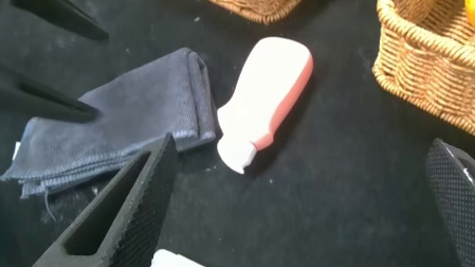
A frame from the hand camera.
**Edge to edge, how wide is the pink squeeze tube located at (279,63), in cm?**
The pink squeeze tube located at (279,63): about 4.7cm.

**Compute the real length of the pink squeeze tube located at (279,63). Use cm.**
It's about 11.4cm long.

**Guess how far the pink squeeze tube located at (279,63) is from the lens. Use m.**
That's 0.277m.

